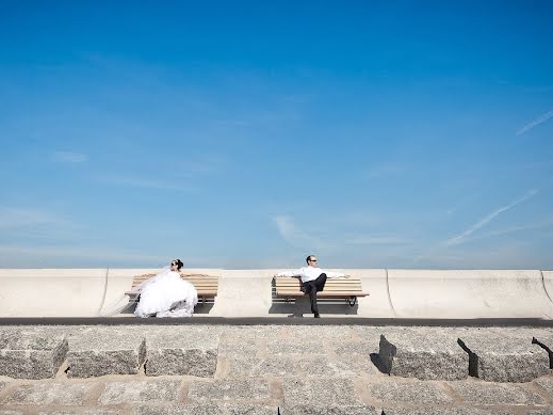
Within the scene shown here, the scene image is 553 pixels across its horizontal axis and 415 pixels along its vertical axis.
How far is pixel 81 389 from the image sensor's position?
4063mm

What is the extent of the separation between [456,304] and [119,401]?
26.5ft

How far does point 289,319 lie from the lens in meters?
7.43

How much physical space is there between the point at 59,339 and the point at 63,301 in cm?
492

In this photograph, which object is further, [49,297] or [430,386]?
[49,297]

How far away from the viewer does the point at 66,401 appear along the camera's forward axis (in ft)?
12.4

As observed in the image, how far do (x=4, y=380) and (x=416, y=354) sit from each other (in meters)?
4.46

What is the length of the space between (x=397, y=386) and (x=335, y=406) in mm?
1376

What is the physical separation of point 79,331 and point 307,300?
4.93m

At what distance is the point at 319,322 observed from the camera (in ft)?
24.1

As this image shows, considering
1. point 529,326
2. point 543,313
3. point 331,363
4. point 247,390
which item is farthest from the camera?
point 543,313

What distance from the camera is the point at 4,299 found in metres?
8.88

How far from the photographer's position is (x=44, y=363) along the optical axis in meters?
4.37

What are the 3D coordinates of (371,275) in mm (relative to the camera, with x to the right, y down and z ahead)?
(2172, 1596, 9896)

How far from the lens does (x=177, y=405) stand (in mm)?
3591

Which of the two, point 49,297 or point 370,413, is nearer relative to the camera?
point 370,413

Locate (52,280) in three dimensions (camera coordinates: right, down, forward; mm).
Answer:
(-5155, 1670, 9177)

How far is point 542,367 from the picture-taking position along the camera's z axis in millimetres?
4734

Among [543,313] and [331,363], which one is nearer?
[331,363]

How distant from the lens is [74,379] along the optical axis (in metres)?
4.36

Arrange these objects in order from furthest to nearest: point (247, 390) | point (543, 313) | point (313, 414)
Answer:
point (543, 313) → point (247, 390) → point (313, 414)

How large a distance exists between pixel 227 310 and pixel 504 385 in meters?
5.93

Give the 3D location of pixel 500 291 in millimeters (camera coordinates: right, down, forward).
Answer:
(5023, 1913, 9846)
